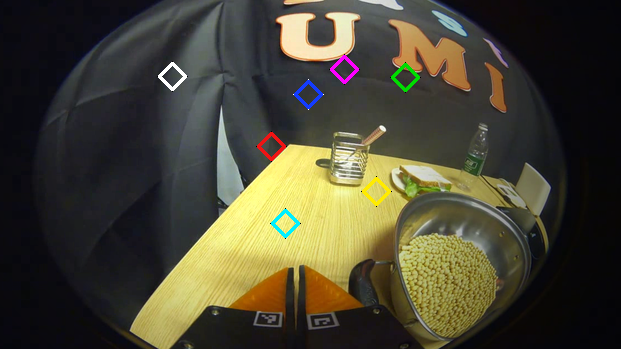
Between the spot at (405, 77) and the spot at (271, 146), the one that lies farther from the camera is the spot at (271, 146).
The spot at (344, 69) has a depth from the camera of 0.524 m.
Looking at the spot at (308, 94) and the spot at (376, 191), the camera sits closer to the spot at (376, 191).
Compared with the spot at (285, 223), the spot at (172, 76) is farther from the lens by 0.109 m.
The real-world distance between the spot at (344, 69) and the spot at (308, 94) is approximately 0.174 m.
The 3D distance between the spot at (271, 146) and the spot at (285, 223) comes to 0.562 m.
